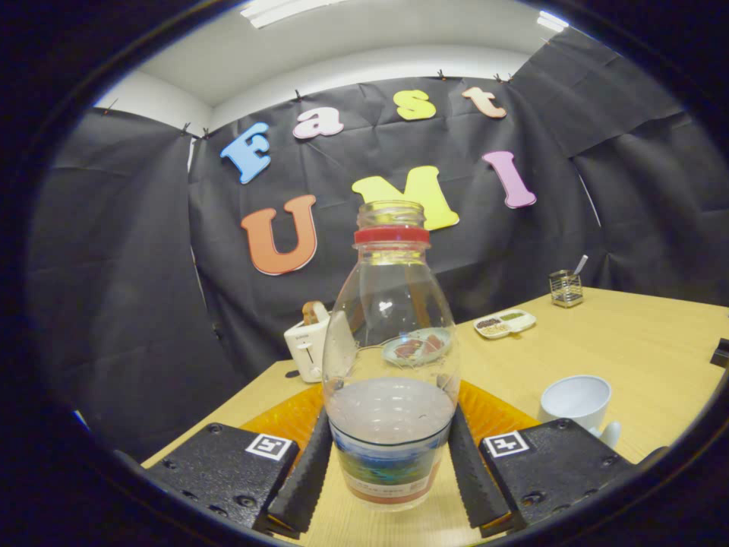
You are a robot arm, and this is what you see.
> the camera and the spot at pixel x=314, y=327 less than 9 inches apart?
No
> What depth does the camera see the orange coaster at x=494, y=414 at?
~3.1 inches
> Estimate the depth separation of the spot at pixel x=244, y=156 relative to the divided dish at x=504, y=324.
~13.1 inches
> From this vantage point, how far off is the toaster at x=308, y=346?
~21.8 inches
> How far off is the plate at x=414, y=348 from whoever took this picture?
~3.2 inches
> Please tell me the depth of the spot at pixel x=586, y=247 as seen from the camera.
~28.8 inches
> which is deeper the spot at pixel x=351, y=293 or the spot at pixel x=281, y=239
The spot at pixel x=281, y=239
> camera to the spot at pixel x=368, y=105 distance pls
~34.9 inches
